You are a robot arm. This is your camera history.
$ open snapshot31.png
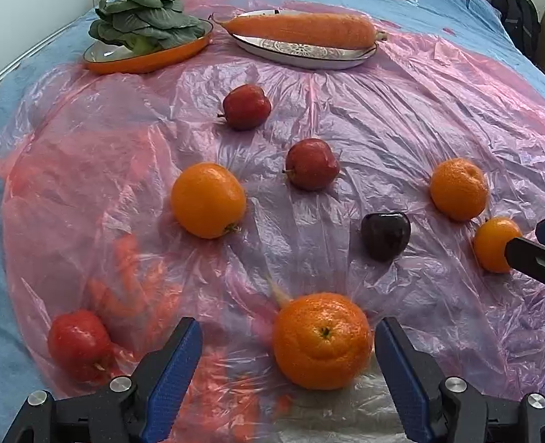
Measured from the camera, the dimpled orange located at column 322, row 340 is 4.5 inches away.
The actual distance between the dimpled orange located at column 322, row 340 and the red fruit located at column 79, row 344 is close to 4.3 inches.
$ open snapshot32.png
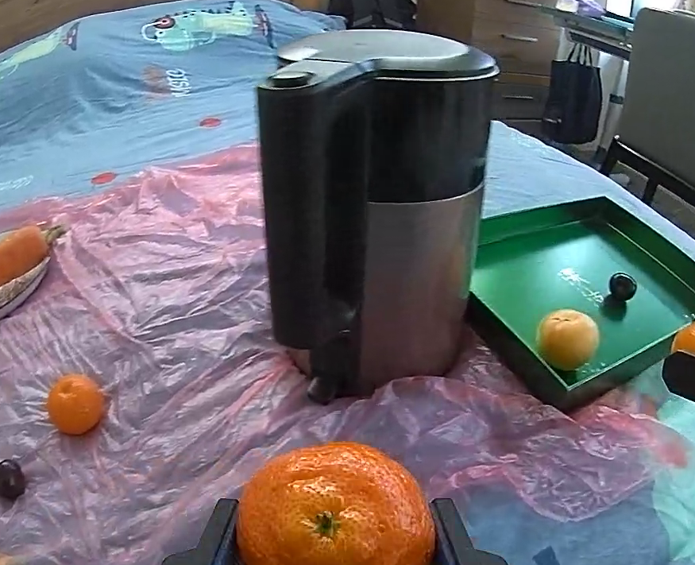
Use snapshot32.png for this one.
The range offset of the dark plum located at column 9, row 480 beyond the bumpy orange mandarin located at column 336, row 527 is 6.9 inches.
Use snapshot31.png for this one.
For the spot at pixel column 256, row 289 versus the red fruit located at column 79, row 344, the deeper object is the spot at pixel column 256, row 289.
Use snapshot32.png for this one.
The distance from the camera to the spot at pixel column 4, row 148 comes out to 35.3 inches.
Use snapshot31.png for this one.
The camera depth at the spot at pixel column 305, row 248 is 6.5 inches.
